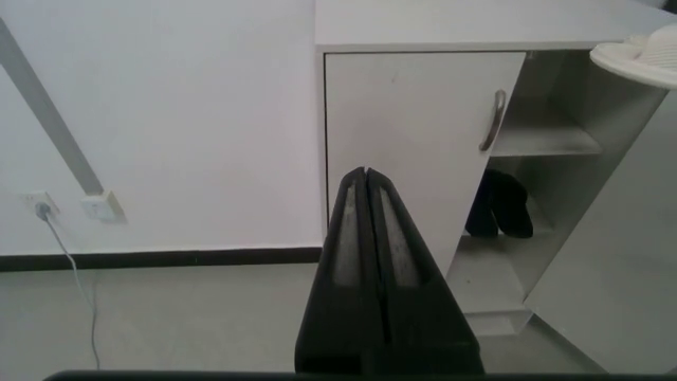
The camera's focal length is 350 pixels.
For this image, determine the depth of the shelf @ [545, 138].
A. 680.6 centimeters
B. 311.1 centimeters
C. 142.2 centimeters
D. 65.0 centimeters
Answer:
D. 65.0 centimeters
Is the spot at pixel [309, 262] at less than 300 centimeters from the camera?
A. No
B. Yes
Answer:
B. Yes
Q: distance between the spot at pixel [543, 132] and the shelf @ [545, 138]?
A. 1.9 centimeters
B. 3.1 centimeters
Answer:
A. 1.9 centimeters
